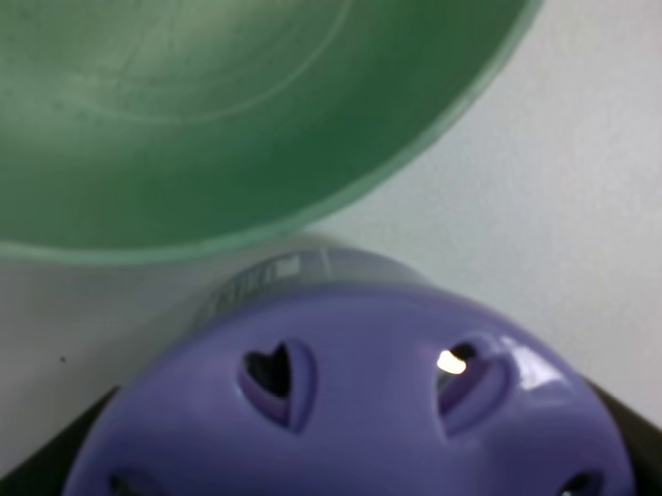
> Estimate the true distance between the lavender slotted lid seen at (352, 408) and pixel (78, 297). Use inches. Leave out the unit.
2.6
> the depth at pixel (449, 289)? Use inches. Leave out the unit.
5.1
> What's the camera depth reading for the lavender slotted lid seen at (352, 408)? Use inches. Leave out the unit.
2.8
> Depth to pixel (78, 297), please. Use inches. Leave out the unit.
4.6
